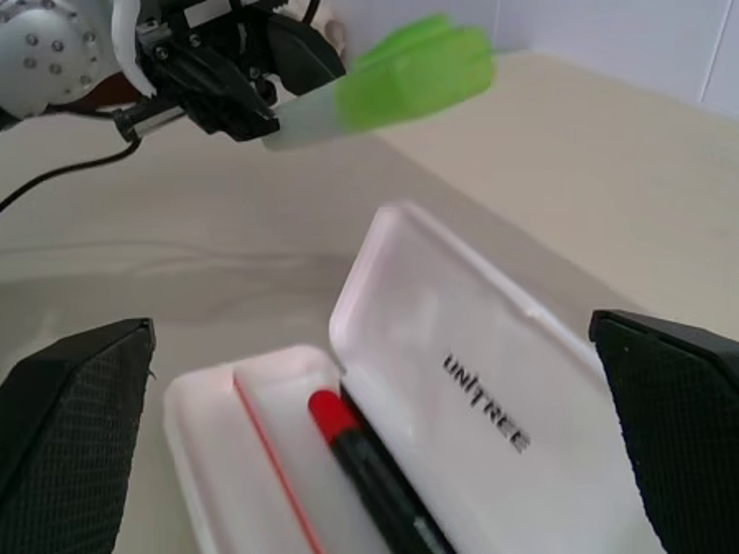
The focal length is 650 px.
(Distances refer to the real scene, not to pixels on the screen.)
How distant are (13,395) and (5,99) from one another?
1.002ft

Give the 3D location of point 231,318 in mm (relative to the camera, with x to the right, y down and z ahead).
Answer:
(-83, 24, 384)

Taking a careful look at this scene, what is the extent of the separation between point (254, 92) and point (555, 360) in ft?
0.462

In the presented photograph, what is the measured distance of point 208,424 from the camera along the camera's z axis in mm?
306

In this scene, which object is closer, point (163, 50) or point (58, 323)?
point (163, 50)

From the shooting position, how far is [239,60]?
272 millimetres

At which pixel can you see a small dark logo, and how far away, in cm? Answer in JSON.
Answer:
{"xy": [484, 403], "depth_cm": 25.1}

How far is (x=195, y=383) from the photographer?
314mm

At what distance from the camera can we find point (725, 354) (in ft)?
0.253

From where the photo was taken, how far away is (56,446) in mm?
64

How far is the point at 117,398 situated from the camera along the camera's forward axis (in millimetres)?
82

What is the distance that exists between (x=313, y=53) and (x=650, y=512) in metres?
0.210

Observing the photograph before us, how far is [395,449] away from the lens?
0.279 meters

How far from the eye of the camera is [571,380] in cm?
21.9

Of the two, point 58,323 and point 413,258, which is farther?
point 58,323

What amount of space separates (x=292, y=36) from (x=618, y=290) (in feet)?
0.907

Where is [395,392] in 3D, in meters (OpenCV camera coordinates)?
(0.012, 0.052, 0.295)

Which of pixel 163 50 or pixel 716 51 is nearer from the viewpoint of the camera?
pixel 163 50
